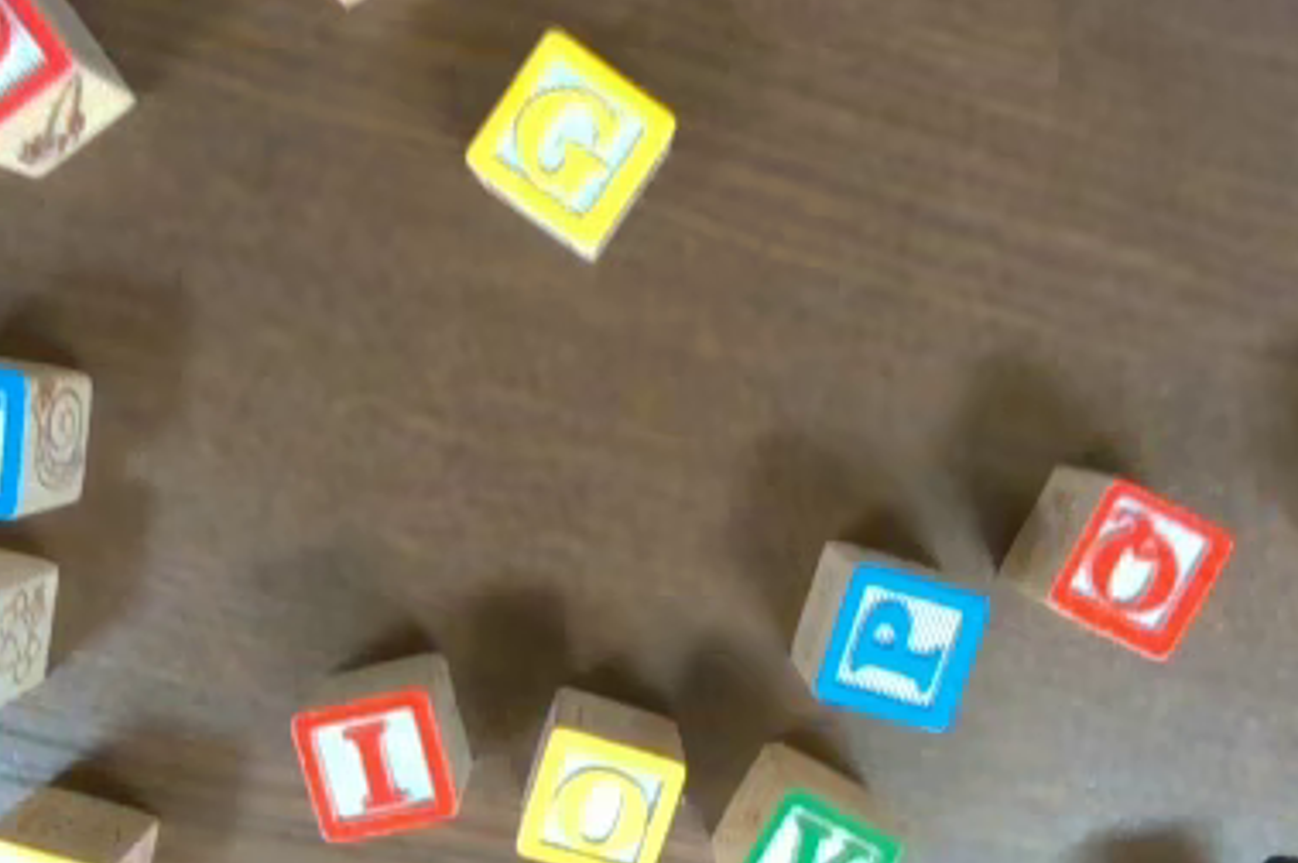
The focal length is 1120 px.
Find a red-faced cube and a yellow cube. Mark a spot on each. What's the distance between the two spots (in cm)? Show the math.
Red-faced cube: at (1118, 556), depth ≈ 23.1 cm
Yellow cube: at (607, 779), depth ≈ 23.9 cm
Offset in the image plane ≈ 11.6 cm
Depth offset = 23.9 − 23.1 = 0.8 cm
Total distance = √(offset in the image plane² + depth offset²) = √(11.6² + 0.8²) = 11.6 cm
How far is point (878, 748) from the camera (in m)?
0.270
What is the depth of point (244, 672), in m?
0.264
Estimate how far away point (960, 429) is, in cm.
25.6
